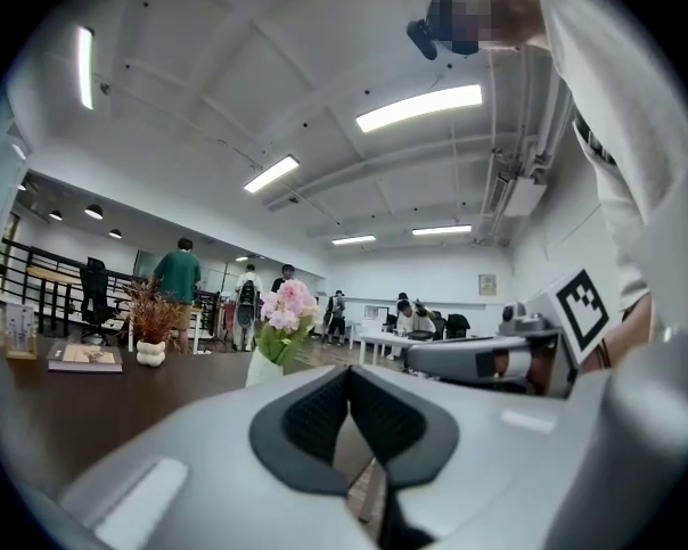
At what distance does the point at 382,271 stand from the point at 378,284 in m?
0.387

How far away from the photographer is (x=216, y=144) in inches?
89.85

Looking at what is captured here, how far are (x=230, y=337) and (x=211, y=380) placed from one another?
364.7 centimetres

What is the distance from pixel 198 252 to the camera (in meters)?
4.682

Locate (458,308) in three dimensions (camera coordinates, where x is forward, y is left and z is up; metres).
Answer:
(3.938, -2.965, -0.843)

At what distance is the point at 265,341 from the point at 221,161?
4.145 m

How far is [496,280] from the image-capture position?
362.2cm

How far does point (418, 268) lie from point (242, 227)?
4608 mm

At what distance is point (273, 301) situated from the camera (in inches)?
11.43

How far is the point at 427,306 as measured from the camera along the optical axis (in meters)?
4.275

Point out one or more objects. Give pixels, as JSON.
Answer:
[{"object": "flowers", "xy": [287, 308]}]

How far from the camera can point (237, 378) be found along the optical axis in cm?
48.9

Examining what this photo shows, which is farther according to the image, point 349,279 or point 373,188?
point 349,279

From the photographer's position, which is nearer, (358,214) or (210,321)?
(210,321)

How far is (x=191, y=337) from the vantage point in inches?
99.80

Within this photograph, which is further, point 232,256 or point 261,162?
point 232,256

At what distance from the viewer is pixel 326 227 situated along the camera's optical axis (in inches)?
194.81

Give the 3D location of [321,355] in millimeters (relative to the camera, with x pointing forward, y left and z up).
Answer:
(3309, 456, -1666)
